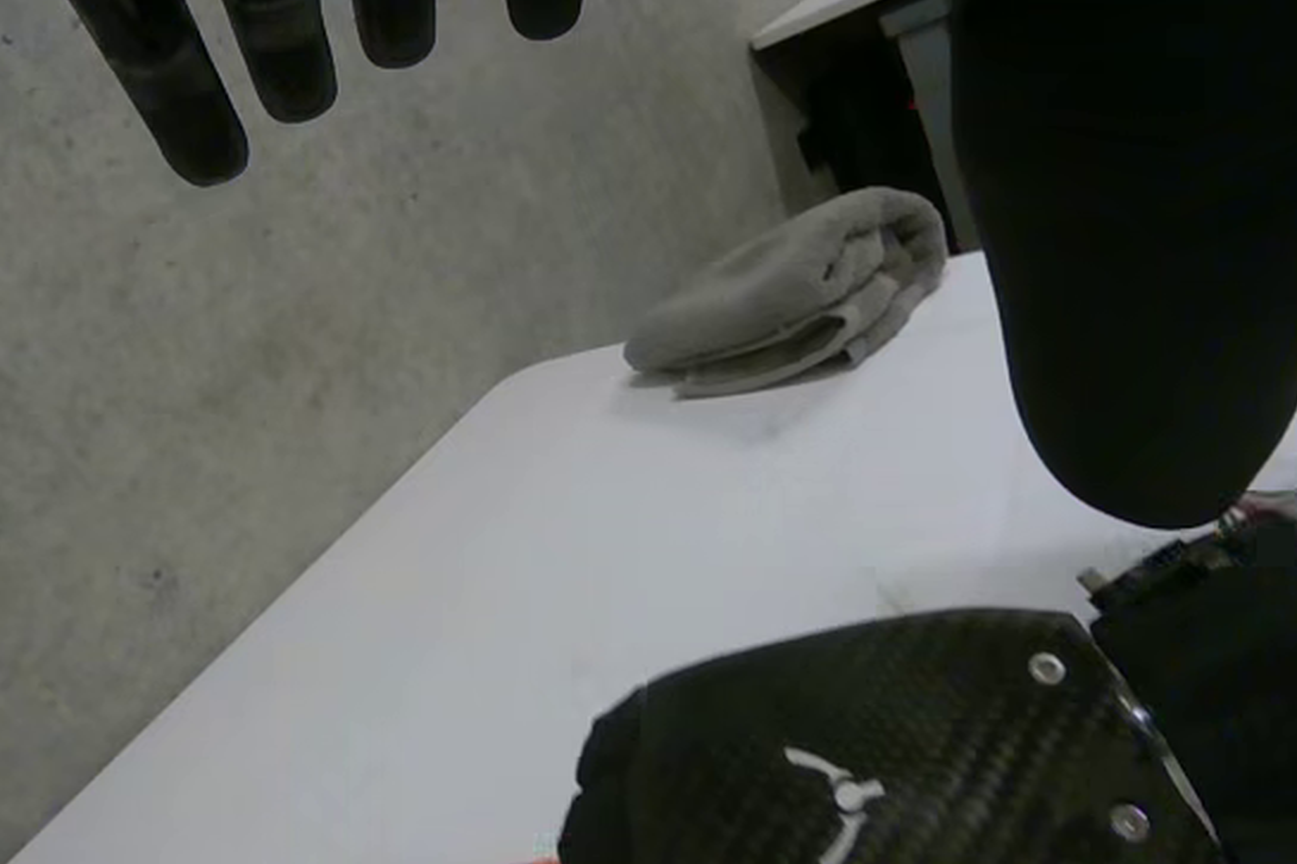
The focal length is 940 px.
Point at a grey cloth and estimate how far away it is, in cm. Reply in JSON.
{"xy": [822, 291], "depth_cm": 60.7}
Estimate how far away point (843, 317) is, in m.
0.610
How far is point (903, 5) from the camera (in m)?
1.610
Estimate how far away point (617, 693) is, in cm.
44.0
